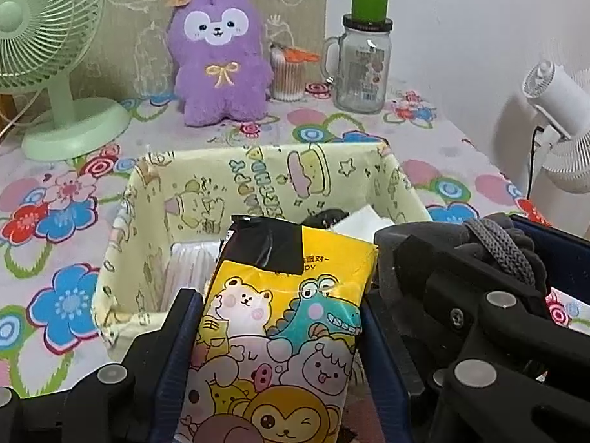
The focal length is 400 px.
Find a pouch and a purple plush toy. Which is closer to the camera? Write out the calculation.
Pouch: pixel (506, 248), depth ~ 10.1 cm
Purple plush toy: pixel (217, 57), depth ~ 50.3 cm
Compare the depths: 10.1 < 50.3
Closer to the camera: pouch
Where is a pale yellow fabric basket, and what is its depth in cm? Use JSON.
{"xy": [273, 166], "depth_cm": 30.0}
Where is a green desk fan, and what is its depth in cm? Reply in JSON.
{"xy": [20, 28], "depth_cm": 32.8}
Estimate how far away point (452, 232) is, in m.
0.12
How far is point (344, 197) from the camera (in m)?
0.32
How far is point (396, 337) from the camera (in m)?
0.09
